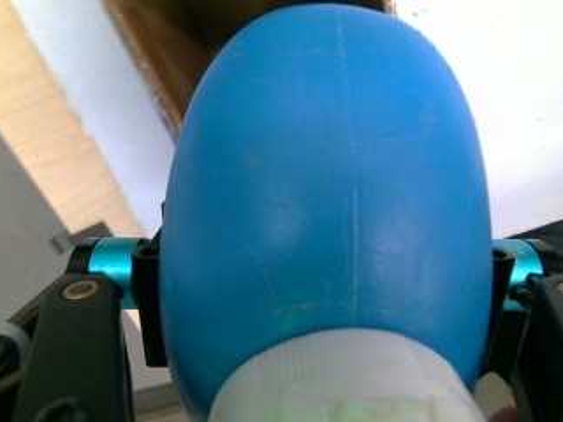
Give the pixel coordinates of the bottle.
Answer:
(328, 166)

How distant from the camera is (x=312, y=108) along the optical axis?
66 mm

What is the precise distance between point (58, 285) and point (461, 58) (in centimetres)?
32.5

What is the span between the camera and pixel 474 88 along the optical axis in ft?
1.027

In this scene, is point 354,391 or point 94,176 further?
point 94,176

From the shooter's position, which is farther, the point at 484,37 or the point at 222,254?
the point at 484,37

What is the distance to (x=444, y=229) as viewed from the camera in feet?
0.215

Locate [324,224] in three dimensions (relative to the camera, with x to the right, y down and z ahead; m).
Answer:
(0.007, 0.002, 0.062)

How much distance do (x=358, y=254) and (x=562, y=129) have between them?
359mm

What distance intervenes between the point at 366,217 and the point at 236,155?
2.4cm

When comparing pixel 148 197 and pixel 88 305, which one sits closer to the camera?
pixel 88 305

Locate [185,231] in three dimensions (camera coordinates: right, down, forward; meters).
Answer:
(-0.017, 0.004, 0.069)

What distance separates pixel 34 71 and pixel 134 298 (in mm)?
300

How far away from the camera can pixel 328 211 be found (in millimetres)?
62

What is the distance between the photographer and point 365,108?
0.066 meters

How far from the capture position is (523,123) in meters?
0.326

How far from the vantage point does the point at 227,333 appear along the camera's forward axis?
0.063 m

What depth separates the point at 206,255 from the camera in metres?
0.065
